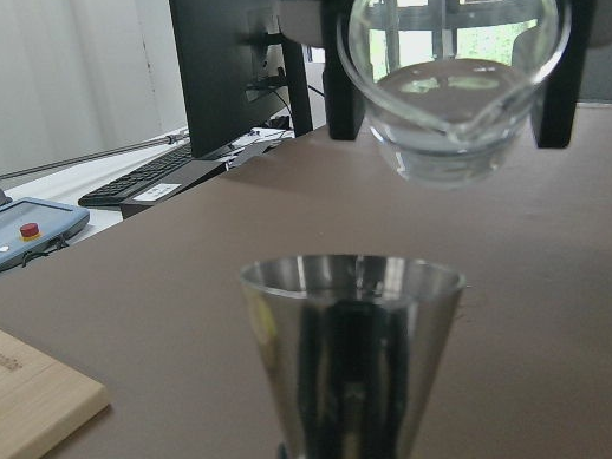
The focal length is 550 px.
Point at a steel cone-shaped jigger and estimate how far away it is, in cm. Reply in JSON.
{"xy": [350, 328], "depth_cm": 10.0}
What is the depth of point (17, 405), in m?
0.41
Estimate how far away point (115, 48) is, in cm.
238.5
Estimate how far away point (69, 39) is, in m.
2.48
